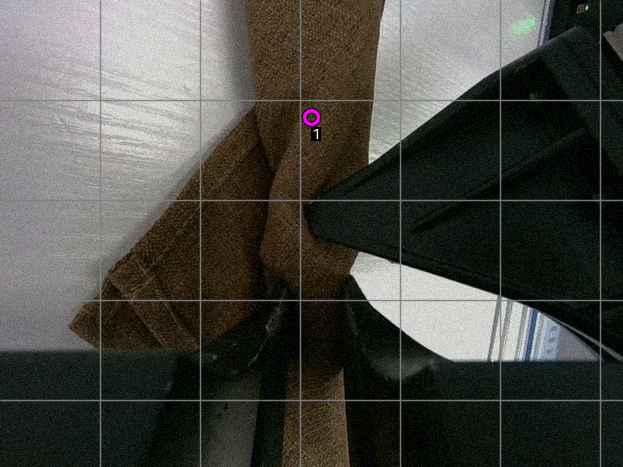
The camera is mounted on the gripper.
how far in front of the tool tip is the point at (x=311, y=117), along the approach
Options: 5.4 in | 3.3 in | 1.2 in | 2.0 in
1.2 in
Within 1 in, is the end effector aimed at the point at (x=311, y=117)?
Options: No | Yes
No
